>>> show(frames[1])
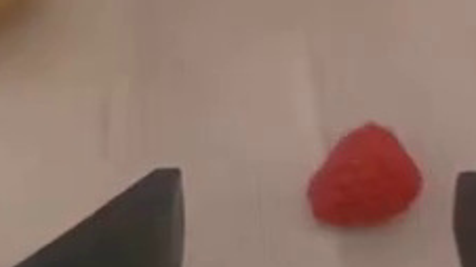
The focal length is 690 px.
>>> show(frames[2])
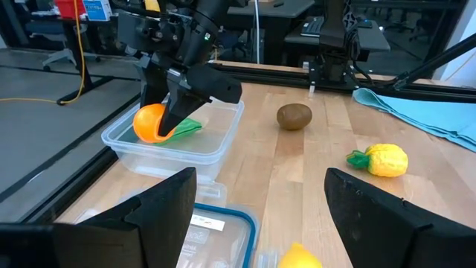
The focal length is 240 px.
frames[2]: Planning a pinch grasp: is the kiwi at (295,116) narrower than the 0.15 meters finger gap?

Yes.

